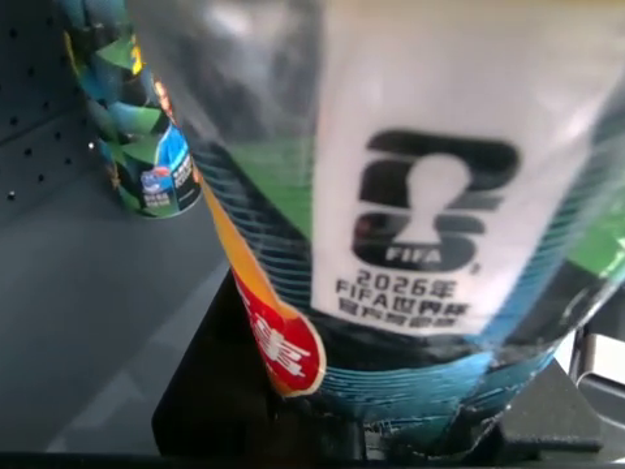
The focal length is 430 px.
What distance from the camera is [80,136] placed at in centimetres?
33.9

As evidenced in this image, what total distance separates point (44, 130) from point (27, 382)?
17.9 cm

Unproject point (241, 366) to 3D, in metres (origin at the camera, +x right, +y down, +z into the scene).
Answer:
(-0.012, 0.023, 0.074)

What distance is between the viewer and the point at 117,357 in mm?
249

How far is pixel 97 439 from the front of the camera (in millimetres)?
216

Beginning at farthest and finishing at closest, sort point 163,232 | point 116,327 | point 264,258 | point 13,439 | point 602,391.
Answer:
1. point 602,391
2. point 163,232
3. point 116,327
4. point 13,439
5. point 264,258

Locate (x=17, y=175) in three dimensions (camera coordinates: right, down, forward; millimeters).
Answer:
(-211, -42, 305)

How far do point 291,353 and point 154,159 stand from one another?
0.863 ft

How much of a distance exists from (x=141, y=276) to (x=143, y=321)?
0.118 ft

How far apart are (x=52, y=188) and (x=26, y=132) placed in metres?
0.050

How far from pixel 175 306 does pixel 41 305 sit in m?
0.082

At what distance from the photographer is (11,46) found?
0.881 ft

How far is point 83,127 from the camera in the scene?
34.0 centimetres

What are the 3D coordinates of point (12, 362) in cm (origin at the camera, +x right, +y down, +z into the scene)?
(-17.0, 7.3, 23.9)

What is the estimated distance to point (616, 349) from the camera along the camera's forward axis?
0.429 metres

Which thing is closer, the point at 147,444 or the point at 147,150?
the point at 147,444

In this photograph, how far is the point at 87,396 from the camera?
231mm

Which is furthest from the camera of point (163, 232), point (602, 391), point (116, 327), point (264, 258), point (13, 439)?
point (602, 391)

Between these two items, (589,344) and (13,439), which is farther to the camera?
(589,344)

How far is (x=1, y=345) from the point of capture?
246 millimetres

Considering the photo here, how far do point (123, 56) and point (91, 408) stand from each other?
0.193m

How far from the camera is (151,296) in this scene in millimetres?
281

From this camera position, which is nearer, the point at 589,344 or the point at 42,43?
the point at 42,43
